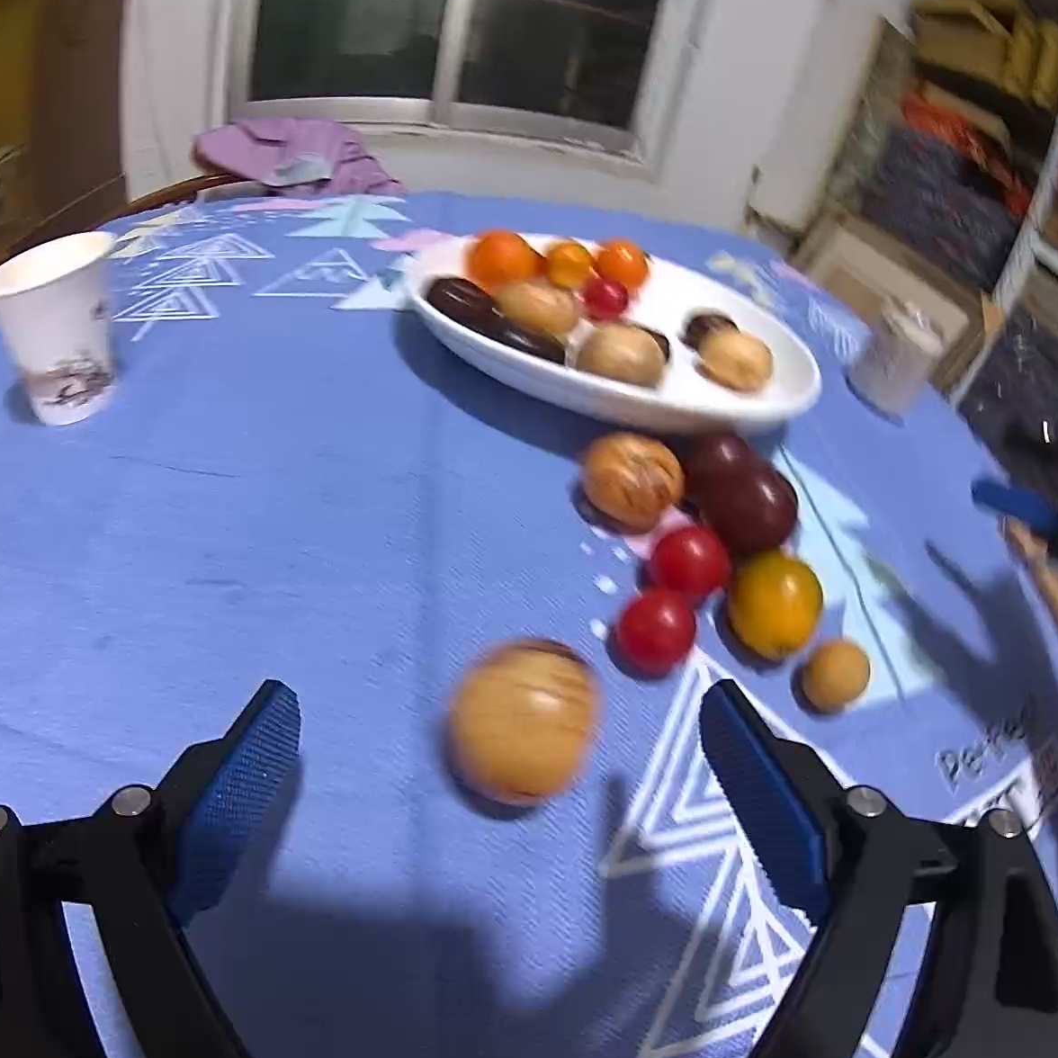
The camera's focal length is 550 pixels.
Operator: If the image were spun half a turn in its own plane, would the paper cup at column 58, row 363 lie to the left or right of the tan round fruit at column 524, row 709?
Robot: right
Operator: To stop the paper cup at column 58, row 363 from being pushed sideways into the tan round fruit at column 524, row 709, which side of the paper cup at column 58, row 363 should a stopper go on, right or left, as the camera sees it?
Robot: right
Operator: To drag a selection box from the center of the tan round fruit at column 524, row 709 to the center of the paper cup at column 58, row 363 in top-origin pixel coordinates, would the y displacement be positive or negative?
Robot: negative
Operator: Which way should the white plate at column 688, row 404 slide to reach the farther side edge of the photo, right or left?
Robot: left
